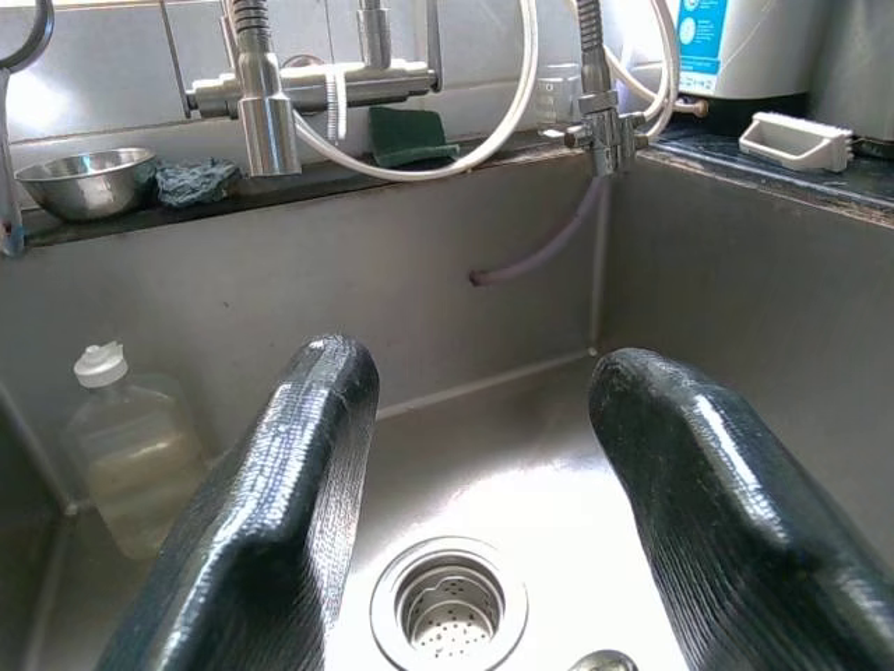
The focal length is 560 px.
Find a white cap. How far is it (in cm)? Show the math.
Location: (101, 366)
Edges: (95, 346), (105, 385)
Size in pixels = sqrt((105 - 95)^2 + (385 - 346)^2) = 40 px
Real size: about 2.7 cm
Depth = focal length * real size / size in pixels = 560 * 2.7 / 40 = 37.8 cm
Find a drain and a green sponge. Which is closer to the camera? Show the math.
Drain: pixel (449, 607), depth: about 40.5 cm
Green sponge: pixel (408, 136), depth: about 47.1 cm
Comparison: 40.5 < 47.1
Closer to the camera: drain
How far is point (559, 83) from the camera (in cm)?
49.3
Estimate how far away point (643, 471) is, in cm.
8.3
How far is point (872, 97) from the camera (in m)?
0.388
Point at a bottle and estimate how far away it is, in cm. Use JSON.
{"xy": [132, 439], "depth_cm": 38.2}
